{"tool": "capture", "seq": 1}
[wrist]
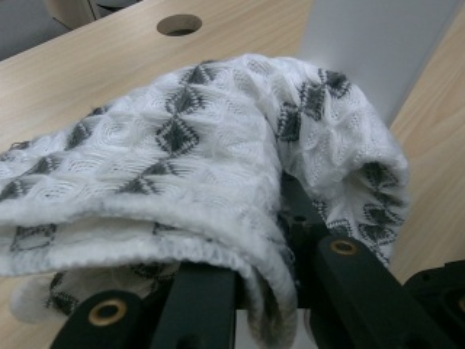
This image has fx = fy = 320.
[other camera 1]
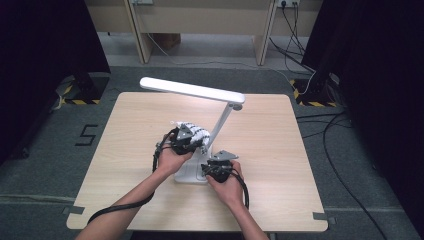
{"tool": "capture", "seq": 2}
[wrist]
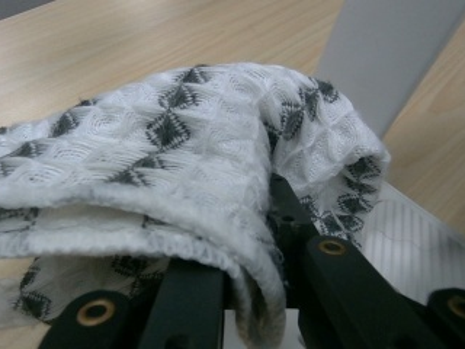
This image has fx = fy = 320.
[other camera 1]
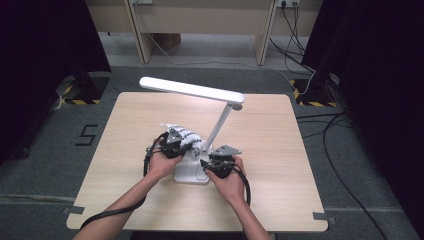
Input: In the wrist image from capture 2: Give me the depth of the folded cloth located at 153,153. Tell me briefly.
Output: Estimated at 70 mm.
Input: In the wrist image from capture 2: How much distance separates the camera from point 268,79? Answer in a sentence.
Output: I'd estimate 89 mm.
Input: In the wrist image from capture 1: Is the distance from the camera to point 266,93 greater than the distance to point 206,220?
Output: Yes.
